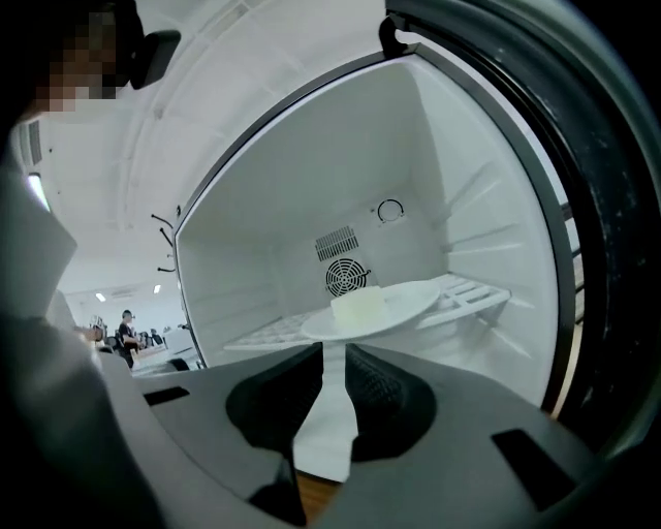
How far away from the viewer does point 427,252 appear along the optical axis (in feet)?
0.86

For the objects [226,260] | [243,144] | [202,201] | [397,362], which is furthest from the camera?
[226,260]

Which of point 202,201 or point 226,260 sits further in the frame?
point 226,260

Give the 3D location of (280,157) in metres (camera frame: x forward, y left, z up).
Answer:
(0.171, 0.066, 0.138)

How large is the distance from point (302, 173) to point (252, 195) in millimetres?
86

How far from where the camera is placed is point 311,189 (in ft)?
0.81

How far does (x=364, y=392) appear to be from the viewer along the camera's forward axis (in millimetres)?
73

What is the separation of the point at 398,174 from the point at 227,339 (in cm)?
43.1

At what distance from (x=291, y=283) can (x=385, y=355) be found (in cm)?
33.2

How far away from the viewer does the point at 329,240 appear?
34.1 centimetres

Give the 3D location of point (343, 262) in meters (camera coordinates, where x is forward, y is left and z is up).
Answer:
(0.328, -0.024, 0.005)

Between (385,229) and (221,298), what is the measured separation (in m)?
0.34

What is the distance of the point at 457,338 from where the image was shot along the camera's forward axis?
0.847 ft

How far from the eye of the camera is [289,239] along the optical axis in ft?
1.23

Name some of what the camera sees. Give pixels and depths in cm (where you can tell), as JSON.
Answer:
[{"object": "fan vent", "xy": [347, 277], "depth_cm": 32.5}, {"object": "pale block", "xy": [358, 306]}, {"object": "plate", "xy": [398, 302]}]

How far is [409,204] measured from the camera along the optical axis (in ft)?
0.88

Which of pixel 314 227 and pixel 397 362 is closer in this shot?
pixel 397 362

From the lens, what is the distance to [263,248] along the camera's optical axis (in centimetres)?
37.1
